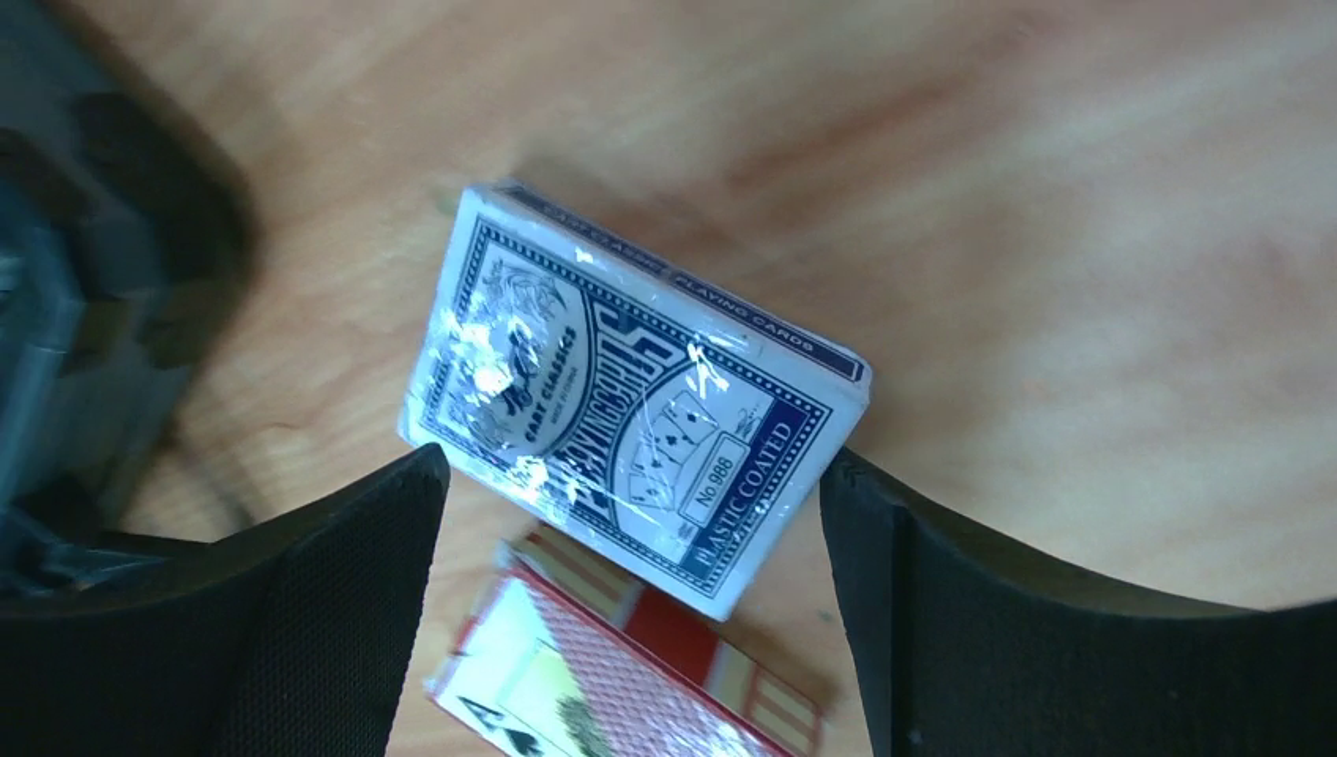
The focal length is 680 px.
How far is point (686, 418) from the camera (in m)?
0.13
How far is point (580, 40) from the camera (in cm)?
13.6
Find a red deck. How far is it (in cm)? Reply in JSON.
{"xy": [631, 686], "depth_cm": 16.6}
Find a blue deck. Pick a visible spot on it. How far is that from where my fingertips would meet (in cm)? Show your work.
Where the fingertips would meet: at (635, 464), depth: about 14.9 cm
Blue deck: at (623, 413), depth: about 13.9 cm
Ahead = object depth - fingertip depth = 13.9 - 14.9 = -1.0 cm
Right of the fingertips: about -0.2 cm
Down from the fingertips: about -1.2 cm
Distance = sqrt(ahead^2 + right^2 + down^2) = sqrt((-1.0)^2 + (-0.2)^2 + (-1.2)^2) = 1.6 cm
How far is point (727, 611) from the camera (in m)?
0.15
